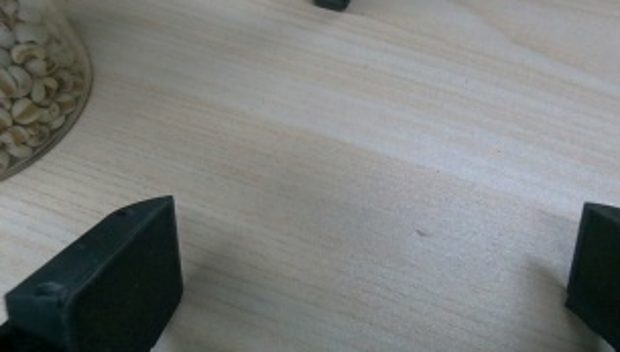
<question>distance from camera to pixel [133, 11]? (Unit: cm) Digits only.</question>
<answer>14.7</answer>
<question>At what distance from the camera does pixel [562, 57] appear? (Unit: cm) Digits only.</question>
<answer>13.0</answer>
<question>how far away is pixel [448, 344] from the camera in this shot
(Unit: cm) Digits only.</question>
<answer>9.1</answer>
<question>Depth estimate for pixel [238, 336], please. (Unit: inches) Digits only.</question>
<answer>3.7</answer>
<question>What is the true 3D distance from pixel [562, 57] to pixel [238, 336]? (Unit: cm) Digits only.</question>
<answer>12.0</answer>
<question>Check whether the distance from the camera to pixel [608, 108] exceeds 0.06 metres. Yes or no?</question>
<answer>yes</answer>
